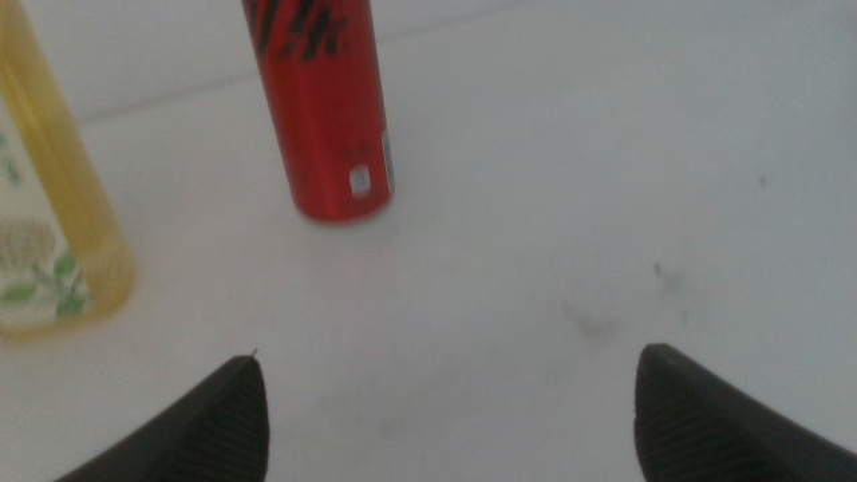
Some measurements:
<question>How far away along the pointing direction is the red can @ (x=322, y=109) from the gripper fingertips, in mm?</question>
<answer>172</answer>
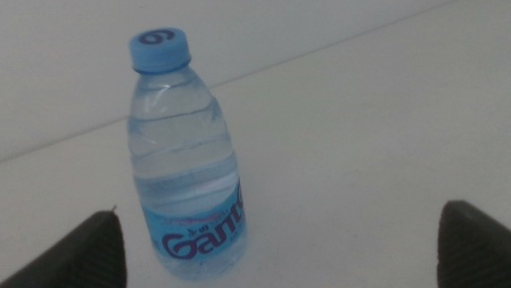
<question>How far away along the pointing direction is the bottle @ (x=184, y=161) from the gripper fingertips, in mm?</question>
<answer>165</answer>
